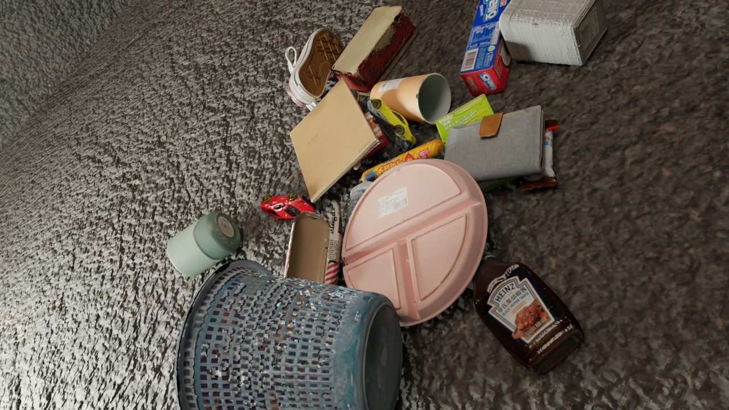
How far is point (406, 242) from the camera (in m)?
0.666
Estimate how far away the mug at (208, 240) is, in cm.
94.1
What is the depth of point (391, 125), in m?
0.818
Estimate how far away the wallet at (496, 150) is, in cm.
68.7
